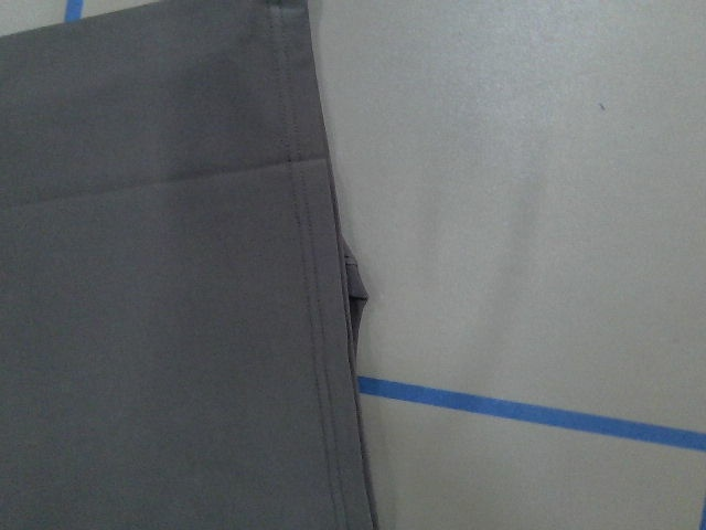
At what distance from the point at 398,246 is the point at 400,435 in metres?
0.105

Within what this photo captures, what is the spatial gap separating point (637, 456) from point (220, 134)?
291mm

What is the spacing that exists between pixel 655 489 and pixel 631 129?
19.6 centimetres

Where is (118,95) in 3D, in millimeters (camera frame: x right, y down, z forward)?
(-136, -97, 295)

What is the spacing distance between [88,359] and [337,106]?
203 mm

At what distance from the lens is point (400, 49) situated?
285mm

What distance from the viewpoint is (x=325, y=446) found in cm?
28.1

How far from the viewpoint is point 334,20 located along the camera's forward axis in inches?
11.32

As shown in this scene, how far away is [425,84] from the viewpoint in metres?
0.285

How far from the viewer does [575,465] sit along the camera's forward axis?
0.279 metres

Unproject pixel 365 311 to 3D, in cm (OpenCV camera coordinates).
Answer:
(0.6, 2.7, 28.6)

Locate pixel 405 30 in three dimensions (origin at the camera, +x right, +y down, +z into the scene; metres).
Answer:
(0.029, -0.130, 0.285)

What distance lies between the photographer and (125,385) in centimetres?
29.1

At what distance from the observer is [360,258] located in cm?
28.6

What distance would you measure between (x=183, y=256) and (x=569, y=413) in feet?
0.759

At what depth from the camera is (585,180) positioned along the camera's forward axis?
279 millimetres

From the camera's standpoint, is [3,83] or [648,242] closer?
[648,242]

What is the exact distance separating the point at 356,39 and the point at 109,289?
200 mm

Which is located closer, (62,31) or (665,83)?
(665,83)

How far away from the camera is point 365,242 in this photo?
0.287 meters
